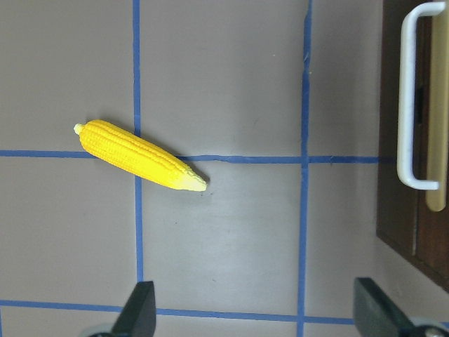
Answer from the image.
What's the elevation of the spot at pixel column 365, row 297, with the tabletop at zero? 33.8cm
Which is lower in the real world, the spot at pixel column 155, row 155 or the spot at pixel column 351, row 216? the spot at pixel column 351, row 216
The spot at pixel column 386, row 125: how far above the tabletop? 1.7cm
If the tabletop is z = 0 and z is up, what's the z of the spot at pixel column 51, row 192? 0.0cm
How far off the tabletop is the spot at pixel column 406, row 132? 14.4cm
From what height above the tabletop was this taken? 46.0cm
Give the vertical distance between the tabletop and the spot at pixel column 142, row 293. 34.2cm
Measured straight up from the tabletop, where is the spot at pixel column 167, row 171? 4.8cm
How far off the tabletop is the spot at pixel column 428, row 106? 13.5cm
